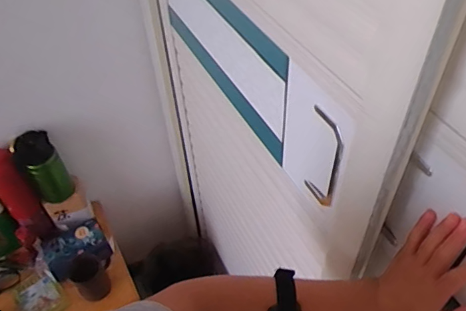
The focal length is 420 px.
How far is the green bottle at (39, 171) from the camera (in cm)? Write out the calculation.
Edges: (22, 133), (61, 202)
Real size ≈ 20.6 cm
Size in the image = sqrt((61 - 22)^2 + (202 - 133)^2) = 79 px
Depth = focal length * real size / size in the image = 420 * 20.6 / 79 = 109.5 cm
